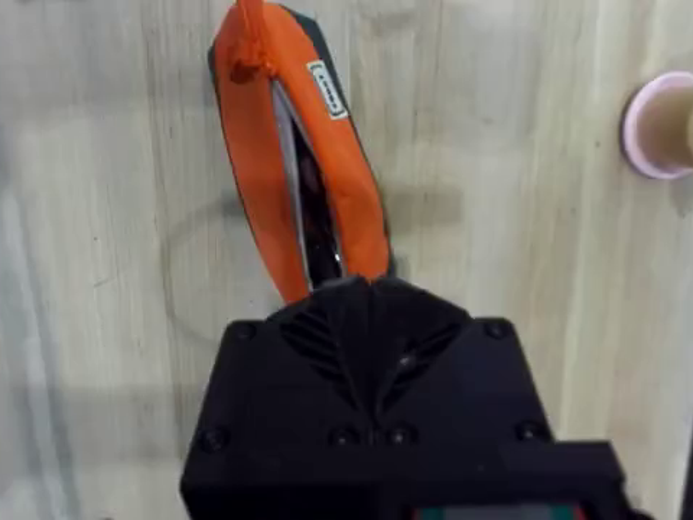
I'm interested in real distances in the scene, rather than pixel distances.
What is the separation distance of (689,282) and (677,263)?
0.85 inches

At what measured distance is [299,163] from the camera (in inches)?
11.19

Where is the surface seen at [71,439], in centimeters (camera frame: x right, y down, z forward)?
(-20.9, 13.7, 41.1)

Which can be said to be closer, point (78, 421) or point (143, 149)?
point (143, 149)

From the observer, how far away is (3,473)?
0.411 meters

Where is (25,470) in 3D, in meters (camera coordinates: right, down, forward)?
(-0.244, 0.160, 0.412)

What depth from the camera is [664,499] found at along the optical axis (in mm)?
492

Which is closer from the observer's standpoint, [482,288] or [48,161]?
[48,161]

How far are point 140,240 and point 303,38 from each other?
0.591 feet

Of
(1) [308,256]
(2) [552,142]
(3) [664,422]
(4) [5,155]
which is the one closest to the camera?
(1) [308,256]

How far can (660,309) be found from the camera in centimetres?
44.2

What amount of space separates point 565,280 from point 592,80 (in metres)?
0.157

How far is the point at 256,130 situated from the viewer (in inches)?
11.71

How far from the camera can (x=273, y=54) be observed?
10.76 inches

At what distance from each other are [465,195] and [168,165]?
0.710 ft

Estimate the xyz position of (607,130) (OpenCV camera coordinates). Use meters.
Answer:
(0.201, -0.100, 0.398)

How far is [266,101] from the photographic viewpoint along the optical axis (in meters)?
0.282

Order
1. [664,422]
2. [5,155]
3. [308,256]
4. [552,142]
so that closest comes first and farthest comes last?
[308,256]
[5,155]
[552,142]
[664,422]

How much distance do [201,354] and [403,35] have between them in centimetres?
27.6

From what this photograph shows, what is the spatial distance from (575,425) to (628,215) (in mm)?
188

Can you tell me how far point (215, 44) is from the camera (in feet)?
1.027

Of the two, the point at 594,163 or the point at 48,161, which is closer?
the point at 48,161

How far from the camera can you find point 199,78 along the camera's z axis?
358 millimetres
